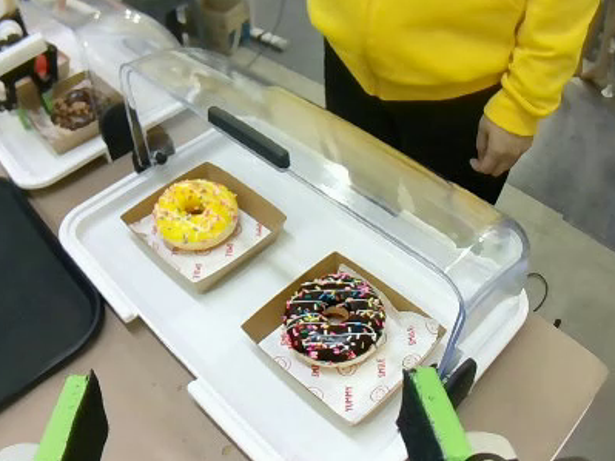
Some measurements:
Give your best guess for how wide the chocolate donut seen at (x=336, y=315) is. 9.2 cm
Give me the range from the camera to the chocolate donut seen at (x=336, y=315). 49.3 cm
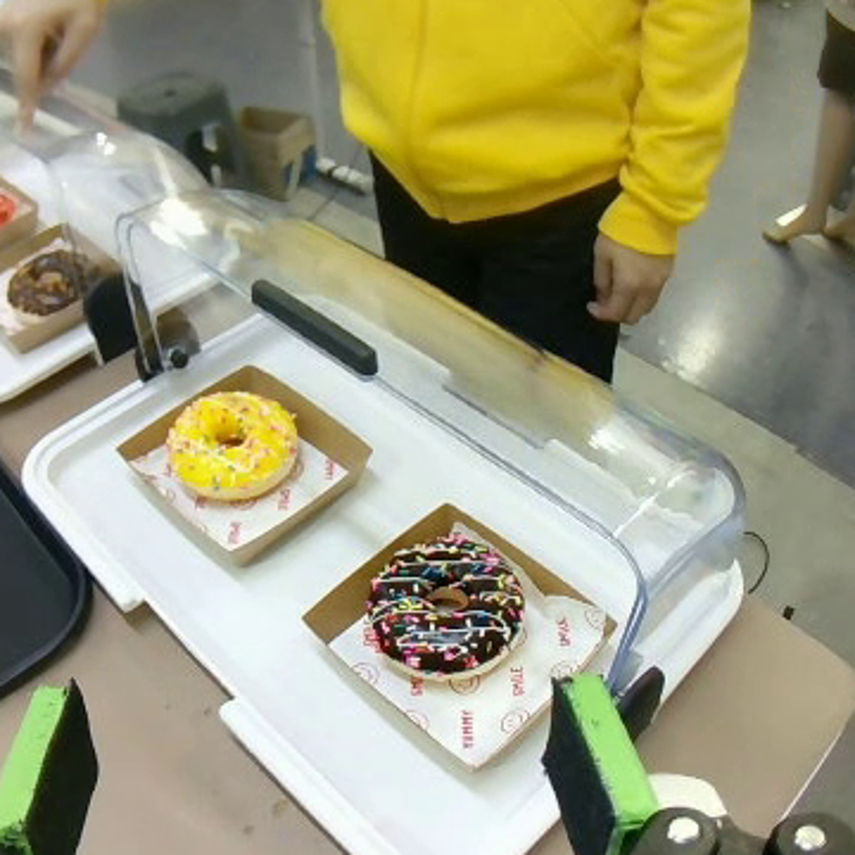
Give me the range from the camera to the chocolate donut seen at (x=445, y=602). 49.3 cm
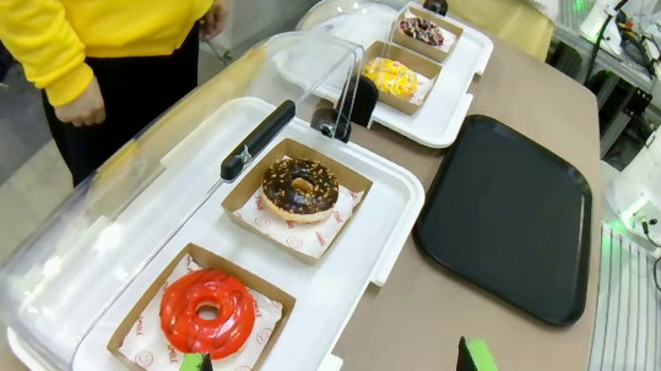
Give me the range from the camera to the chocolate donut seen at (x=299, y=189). 52.4 cm
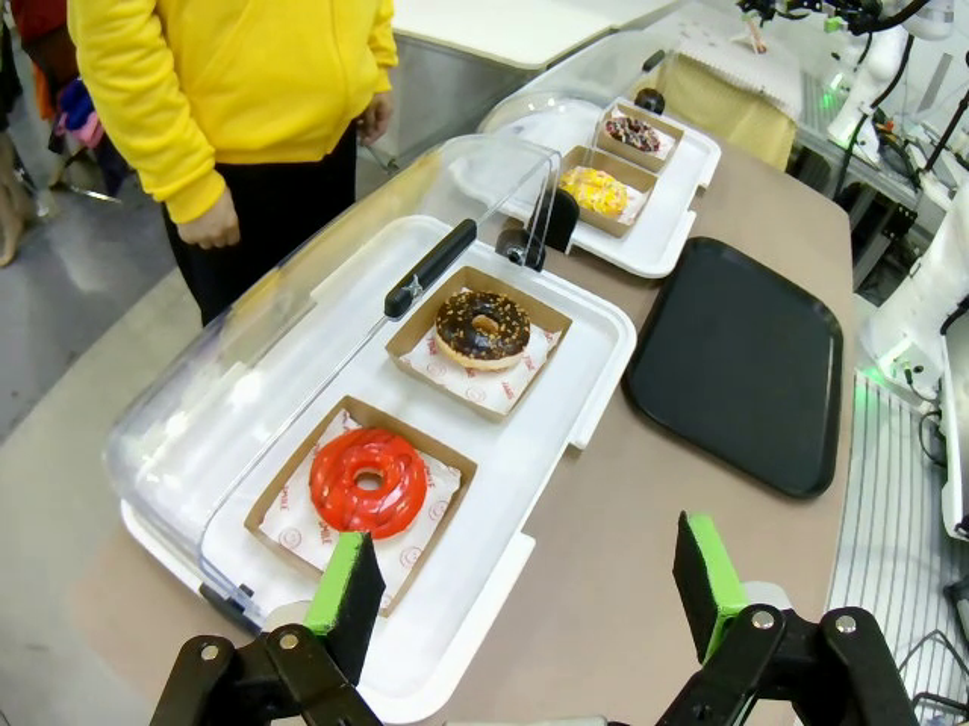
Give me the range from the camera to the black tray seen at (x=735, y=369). 58.6 cm
